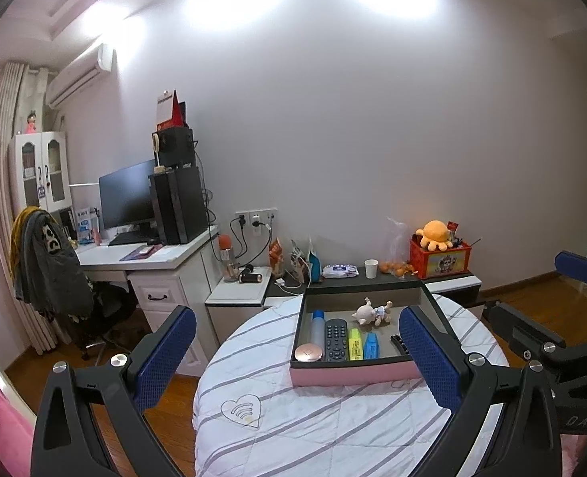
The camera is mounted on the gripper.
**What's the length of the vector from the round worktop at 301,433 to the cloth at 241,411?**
Measured in 3D, the distance from the round worktop at 301,433 to the cloth at 241,411 is 9.8 cm.

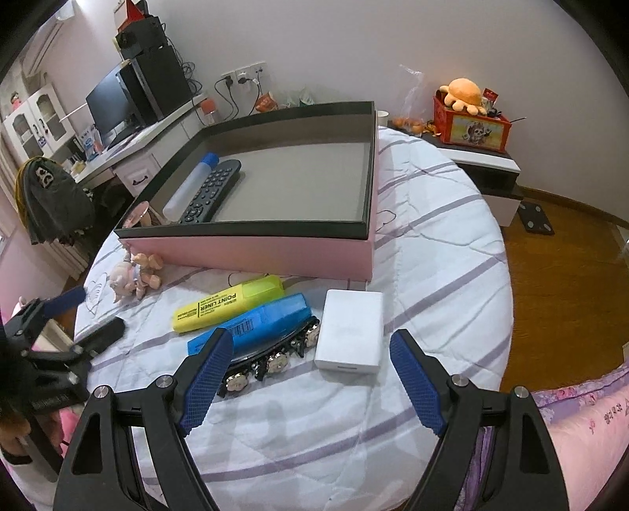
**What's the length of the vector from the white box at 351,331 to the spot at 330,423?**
Measured in 3D, the distance from the white box at 351,331 to the spot at 330,423 is 5.8 cm.

